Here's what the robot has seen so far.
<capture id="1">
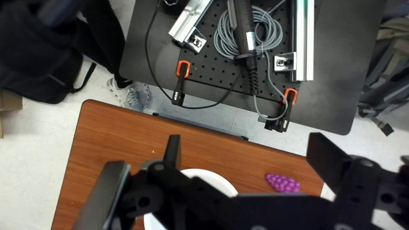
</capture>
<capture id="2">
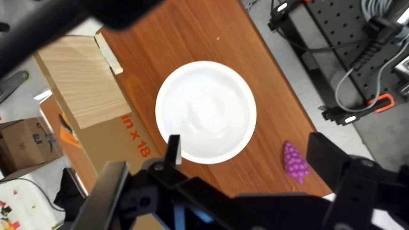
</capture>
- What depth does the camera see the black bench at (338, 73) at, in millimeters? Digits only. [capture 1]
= 596
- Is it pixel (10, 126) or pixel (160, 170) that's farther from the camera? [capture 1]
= pixel (10, 126)
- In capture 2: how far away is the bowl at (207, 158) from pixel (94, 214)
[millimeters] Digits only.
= 442
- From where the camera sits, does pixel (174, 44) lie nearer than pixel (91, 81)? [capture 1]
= yes
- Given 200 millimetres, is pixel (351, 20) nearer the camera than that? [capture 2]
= no
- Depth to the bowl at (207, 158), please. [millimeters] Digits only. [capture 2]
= 518
